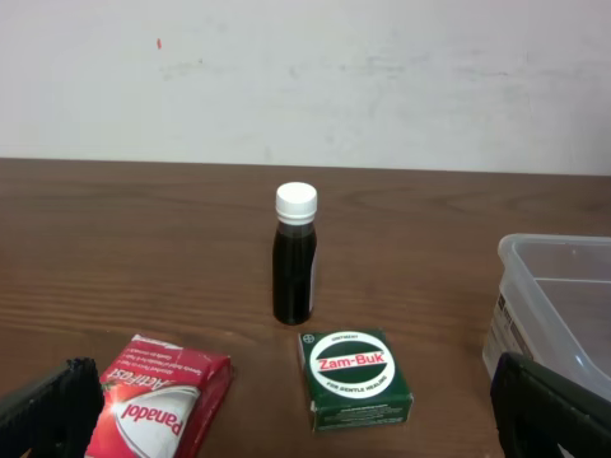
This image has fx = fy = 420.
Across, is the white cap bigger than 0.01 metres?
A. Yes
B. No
A
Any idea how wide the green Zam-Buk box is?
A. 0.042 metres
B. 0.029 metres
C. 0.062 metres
C
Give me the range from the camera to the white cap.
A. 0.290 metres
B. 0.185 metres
A
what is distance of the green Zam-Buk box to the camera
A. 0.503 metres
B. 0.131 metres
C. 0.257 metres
C
